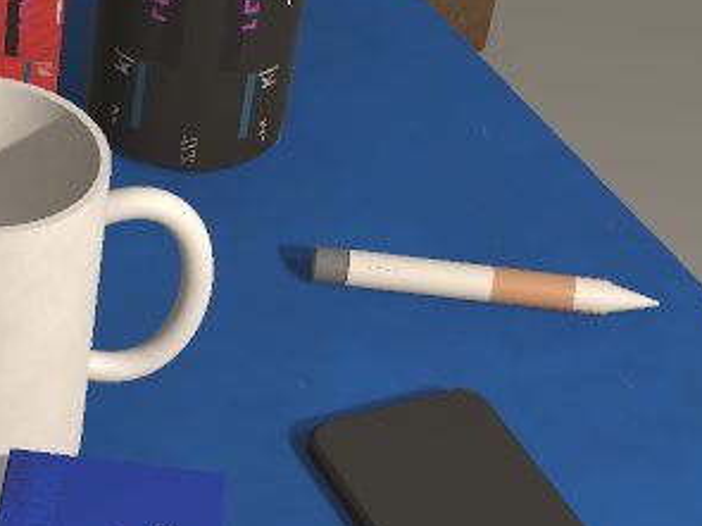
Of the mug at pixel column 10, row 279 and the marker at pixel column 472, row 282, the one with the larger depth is the marker.
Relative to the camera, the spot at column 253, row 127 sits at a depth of 836 millimeters.
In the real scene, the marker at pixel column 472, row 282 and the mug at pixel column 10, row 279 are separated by 220 millimeters, point to point.
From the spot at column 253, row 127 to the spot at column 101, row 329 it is 112 millimeters.
